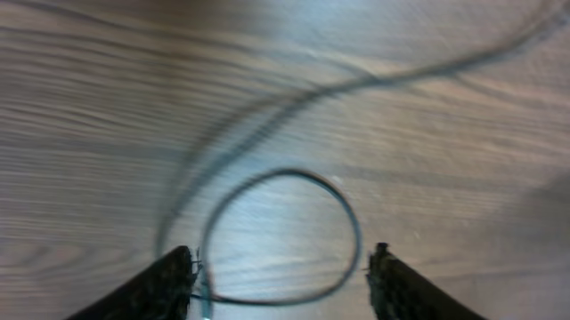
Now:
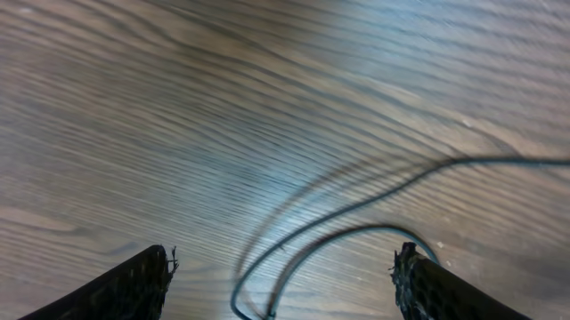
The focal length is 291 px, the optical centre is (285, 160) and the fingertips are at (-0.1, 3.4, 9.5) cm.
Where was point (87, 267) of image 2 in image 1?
[6, 283]
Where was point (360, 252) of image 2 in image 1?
[266, 204]
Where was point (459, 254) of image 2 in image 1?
[356, 183]
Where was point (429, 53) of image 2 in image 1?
out of view
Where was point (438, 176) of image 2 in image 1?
[309, 113]
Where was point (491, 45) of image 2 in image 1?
out of view
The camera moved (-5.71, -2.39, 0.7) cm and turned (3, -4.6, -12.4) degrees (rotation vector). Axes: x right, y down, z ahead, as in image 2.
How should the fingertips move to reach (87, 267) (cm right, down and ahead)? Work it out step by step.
In image 1: (6, 283)
Lens distortion: small
Corrected for the turn = (6, 283) rotated by (-3, 4.6, 12.4) degrees = (24, 234)
Parallax in x = 24 − 87 = -63 px
Pixels from centre = 24 − 285 = -261 px
Depth = (focal length × move right − pixels from centre × move ahead) / parallax = (291 × (-5.71) − (-261) × 0.7) / (-63) = (-1661.61 − (-182.7)) / (-63) = -1478.91 / (-63) = 23.5 cm
Right of the camera ≈ -16.3 cm
Down from the camera ≈ 8.8 cm
Offset = (right, down, depth) − fingertips = (-16.3, 8.8, 23.5) − (-0.1, 3.4, 9.5) = (-16.2, 5.4, 14.0) cm
Between the fingers? no
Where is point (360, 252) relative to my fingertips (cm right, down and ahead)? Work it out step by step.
In image 1: (266, 204)
Lens distortion: small
Corrected for the turn = (266, 204) rotated by (-3, 4.6, 12.4) degrees = (278, 217)
Parallax in x = 278 − 360 = -82 px
Pixels from centre = 278 − 285 = -7 px
Depth = (focal length × move right − pixels from centre × move ahead) / parallax = (291 × (-5.71) − (-7) × 0.7) / (-82) = (-1661.61 − (-4.9)) / (-82) = -1656.71 / (-82) = 20.2 cm
Right of the camera = (x − centre x) × depth / focal length = (360 − 285) × 20.2 / 291 = 5.2 cm
Down from the camera = (y − centre y) × depth / focal length = (252 − 160) × 20.2 / 291 = 6.4 cm
Offset = (right, down, depth) − fingertips = (5.2, 6.4, 20.2) − (-0.1, 3.4, 9.5) = (5.3, 3.0, 10.7) cm
Between the fingers? no
